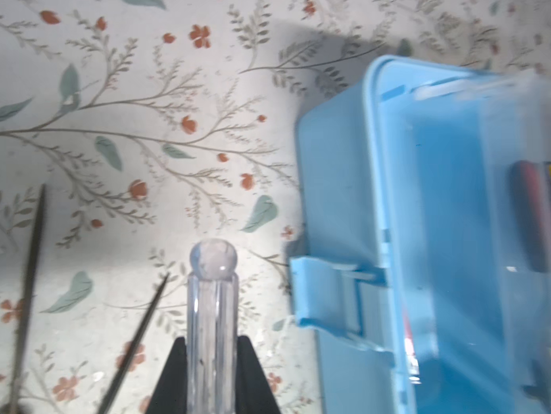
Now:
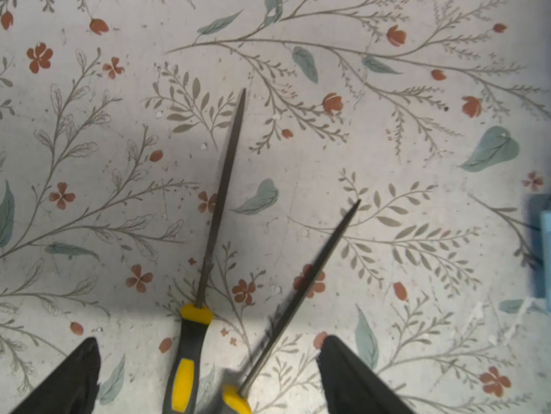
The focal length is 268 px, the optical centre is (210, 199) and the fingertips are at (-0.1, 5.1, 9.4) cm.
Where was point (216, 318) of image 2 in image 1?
out of view
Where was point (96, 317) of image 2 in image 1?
out of view
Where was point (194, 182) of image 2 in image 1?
out of view
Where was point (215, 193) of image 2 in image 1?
[21, 299]
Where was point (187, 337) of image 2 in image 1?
out of view
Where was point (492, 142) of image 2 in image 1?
[261, 207]
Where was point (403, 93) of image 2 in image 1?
[197, 174]
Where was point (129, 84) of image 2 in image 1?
out of view
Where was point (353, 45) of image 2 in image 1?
[153, 134]
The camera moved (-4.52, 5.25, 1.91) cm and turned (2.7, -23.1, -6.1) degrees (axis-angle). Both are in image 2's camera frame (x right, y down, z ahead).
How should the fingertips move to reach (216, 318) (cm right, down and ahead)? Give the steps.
Same point in image 1: out of view, so can't triangulate
Depth by eye ≈ 14.5 cm
Right of the camera ≈ 0.4 cm
Down from the camera ≈ 6.0 cm
Offset = (right, down, depth) - fingertips = (0.4, 6.0, 14.5) - (-0.1, 5.1, 9.4) = (0.5, 0.9, 5.1) cm
Between the fingers? no
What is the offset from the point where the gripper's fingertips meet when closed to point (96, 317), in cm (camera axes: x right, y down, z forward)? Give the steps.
Same point in image 1: out of view, so can't triangulate
Depth by eye ≈ 14.7 cm
Right of the camera ≈ -6.3 cm
Down from the camera ≈ 6.0 cm
Offset = (right, down, depth) - fingertips = (-6.3, 6.0, 14.7) - (-0.1, 5.1, 9.4) = (-6.2, 0.9, 5.3) cm
Between the fingers? no
